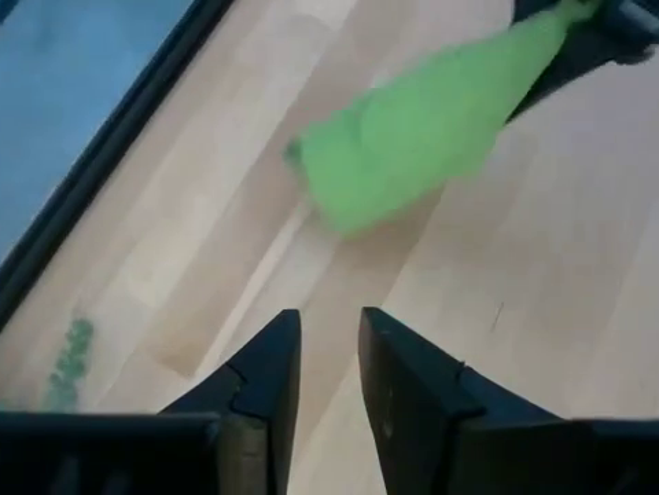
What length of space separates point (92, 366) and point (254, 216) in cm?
16.5

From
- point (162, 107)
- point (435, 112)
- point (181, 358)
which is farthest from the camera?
point (162, 107)

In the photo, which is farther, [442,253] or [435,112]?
[442,253]

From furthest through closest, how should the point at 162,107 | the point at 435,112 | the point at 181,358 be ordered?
the point at 162,107, the point at 181,358, the point at 435,112

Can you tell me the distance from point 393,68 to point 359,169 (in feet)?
0.545

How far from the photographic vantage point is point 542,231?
0.347 meters

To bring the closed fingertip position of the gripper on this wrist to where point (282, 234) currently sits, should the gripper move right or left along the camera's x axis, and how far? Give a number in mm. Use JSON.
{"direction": "left", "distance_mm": 38}

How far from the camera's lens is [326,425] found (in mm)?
306

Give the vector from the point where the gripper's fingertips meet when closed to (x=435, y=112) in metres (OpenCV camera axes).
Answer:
(0.057, -0.094, 0.139)

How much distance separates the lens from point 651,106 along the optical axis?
0.377 m

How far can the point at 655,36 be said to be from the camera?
0.219 meters

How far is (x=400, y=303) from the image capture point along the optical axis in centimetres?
33.0

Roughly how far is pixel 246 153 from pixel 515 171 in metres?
0.213

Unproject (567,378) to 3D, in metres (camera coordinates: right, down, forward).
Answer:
(0.164, 0.091, 0.319)

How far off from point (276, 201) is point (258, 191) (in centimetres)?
1.7

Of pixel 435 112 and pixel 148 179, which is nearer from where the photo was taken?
pixel 435 112

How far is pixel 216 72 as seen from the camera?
38.0 cm

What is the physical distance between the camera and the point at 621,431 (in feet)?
0.123

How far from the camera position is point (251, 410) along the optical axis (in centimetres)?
5.9

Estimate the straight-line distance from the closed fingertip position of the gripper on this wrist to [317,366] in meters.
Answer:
0.217

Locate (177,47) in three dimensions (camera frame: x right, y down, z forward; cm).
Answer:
(-13.0, -17.1, 37.0)

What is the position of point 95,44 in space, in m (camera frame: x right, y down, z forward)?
(-0.642, -0.557, 1.165)

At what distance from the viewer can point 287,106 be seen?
0.372 metres

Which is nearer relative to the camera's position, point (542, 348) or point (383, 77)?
point (542, 348)

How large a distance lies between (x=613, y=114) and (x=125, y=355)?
42.4 cm

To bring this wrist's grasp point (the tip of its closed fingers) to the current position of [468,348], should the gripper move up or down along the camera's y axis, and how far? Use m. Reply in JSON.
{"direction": "down", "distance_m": 0.051}

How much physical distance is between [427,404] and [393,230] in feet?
0.928
